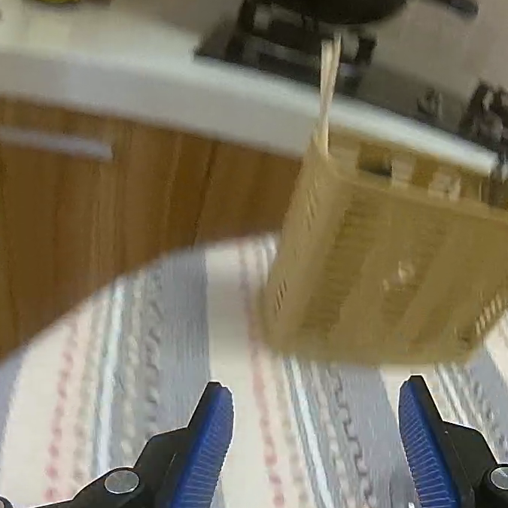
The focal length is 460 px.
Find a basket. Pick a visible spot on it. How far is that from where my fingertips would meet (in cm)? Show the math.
Where the fingertips would meet: pixel (316, 398), depth ≈ 13.1 cm
Basket: pixel (403, 253), depth ≈ 27.4 cm
Ahead = object depth - fingertip depth = 27.4 - 13.1 = 14.3 cm
Right of the fingertips ≈ 5.2 cm
Down from the fingertips ≈ -5.0 cm
Distance = sqrt(ahead^2 + right^2 + down^2) = sqrt(14.3^2 + 5.2^2 + (-5.0)^2) = 16.0 cm
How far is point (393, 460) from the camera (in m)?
0.278
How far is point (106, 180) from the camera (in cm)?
45.0
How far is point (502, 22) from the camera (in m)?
0.906
